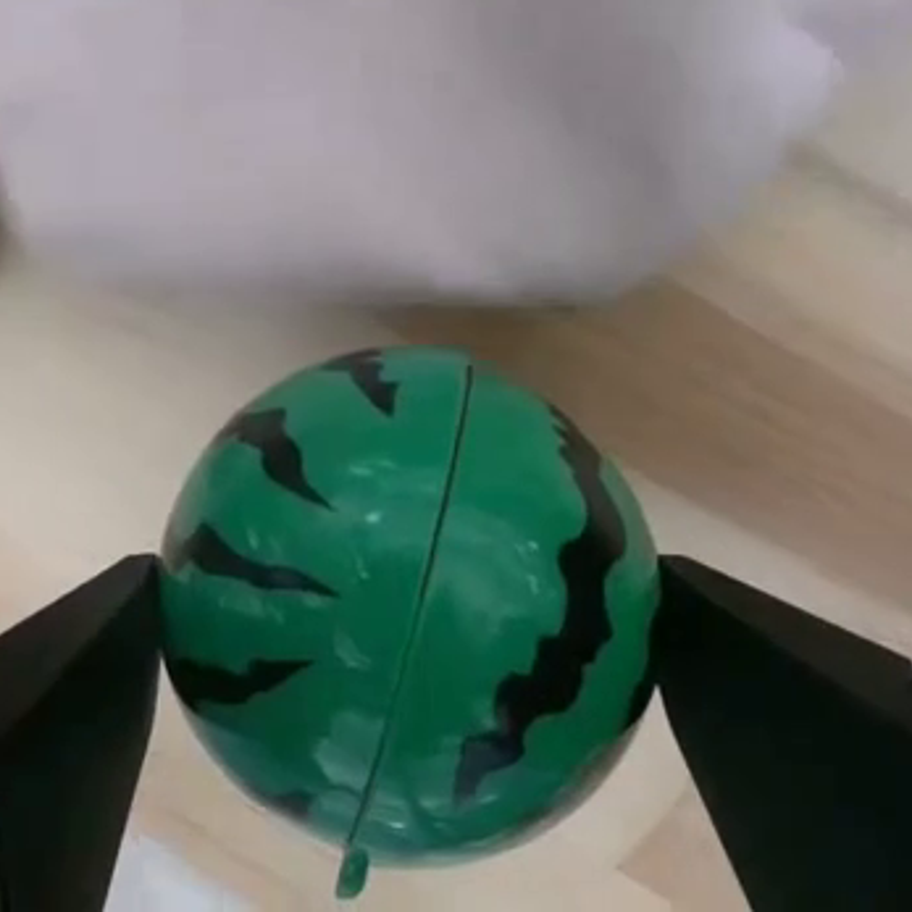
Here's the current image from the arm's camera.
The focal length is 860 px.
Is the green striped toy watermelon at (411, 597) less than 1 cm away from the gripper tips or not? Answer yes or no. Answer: No
